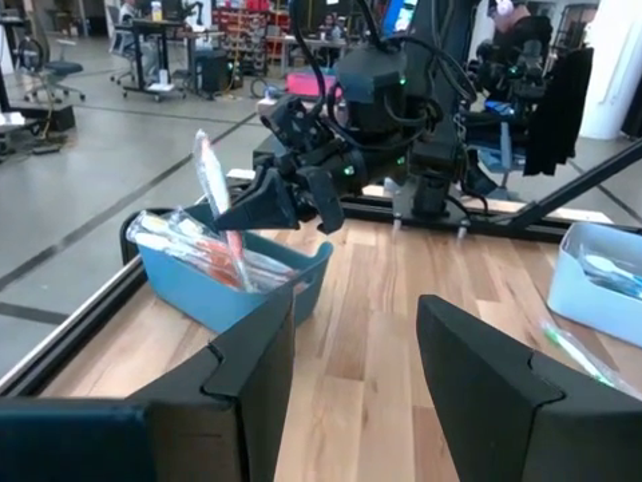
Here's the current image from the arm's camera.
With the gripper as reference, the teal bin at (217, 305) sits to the left.
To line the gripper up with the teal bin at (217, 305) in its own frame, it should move 11 centimetres left and 15 centimetres down.
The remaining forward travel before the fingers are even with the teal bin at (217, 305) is 28 centimetres.
